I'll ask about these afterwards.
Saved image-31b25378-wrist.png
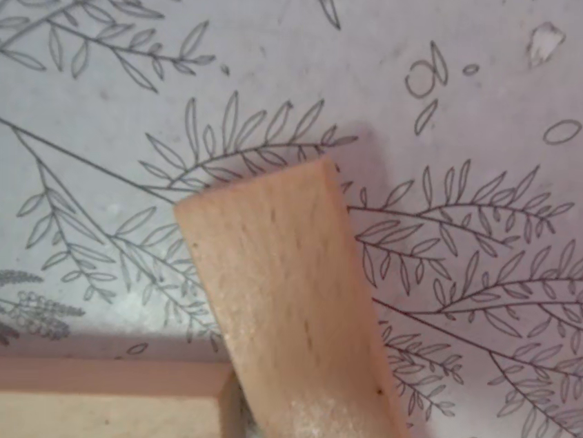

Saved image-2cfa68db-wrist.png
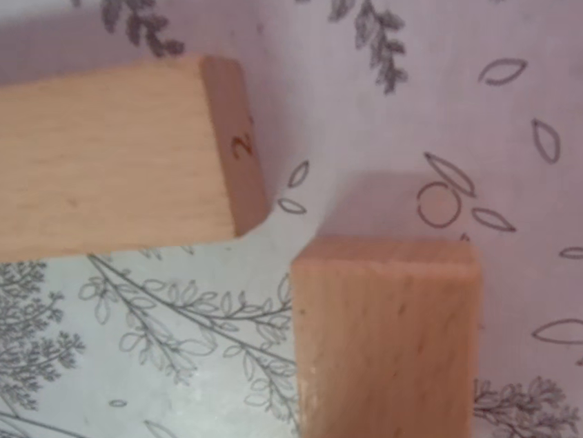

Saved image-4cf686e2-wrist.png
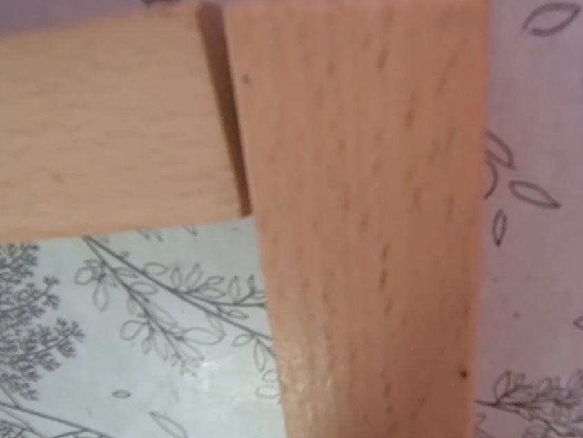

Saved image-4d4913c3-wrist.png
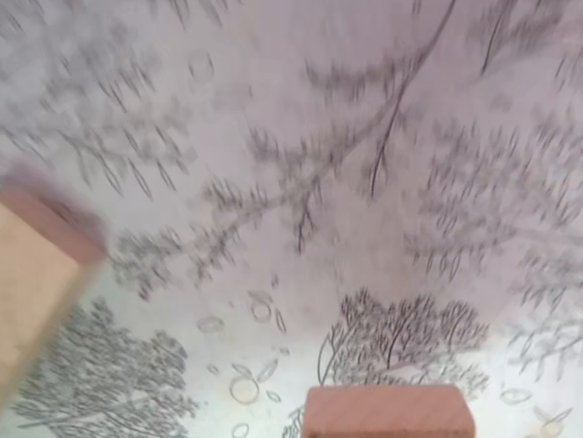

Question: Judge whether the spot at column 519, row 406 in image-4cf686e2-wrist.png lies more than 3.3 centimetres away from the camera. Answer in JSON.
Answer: {"estimate": true}

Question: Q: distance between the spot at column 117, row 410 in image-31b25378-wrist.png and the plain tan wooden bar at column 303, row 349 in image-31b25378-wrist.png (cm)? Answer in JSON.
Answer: {"estimate_cm": 4.3}

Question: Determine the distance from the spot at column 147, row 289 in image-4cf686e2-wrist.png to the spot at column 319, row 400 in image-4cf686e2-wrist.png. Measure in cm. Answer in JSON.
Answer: {"estimate_cm": 4.1}

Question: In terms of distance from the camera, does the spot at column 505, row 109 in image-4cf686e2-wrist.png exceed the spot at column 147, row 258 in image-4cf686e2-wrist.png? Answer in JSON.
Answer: {"estimate": false}

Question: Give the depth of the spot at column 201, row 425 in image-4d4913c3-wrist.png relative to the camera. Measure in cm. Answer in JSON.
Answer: {"estimate_cm": 15.8}

